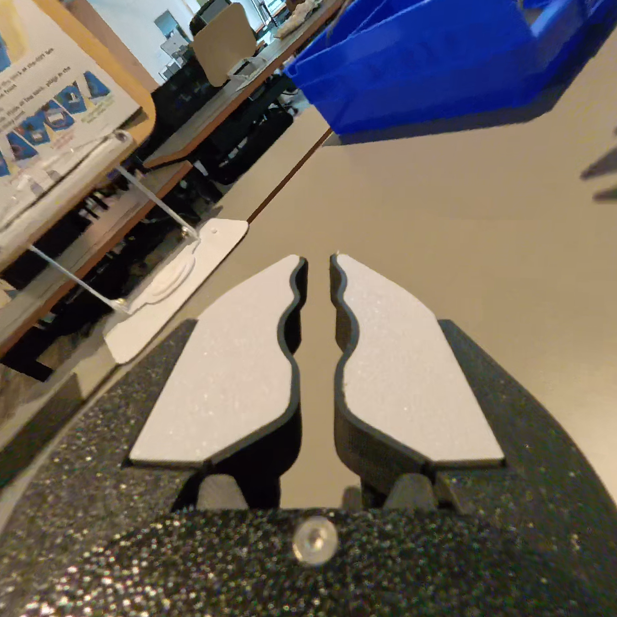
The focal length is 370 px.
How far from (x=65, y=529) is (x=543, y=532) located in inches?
2.79

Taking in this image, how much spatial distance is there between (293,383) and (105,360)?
0.461 meters

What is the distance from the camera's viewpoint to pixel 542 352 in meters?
0.165

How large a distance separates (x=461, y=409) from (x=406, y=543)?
3.0 cm

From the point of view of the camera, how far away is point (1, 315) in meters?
1.837

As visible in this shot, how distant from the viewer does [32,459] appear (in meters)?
0.406

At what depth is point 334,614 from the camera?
0.045 m

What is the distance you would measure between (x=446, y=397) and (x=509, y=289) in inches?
5.73

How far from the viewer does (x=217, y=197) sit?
2061 mm

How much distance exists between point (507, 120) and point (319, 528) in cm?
34.0

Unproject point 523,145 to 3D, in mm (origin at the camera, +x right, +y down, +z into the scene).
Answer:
(156, -119, 258)

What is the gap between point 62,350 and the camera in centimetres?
342.8

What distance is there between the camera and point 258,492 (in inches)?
8.12

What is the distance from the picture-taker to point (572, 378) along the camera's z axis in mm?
152

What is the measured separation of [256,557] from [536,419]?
56 mm

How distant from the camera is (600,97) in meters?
0.242

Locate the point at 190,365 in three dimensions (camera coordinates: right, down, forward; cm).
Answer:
(-2.6, 1.2, 8.4)

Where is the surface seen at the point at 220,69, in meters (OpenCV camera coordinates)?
(-0.426, -1.163, 1.742)
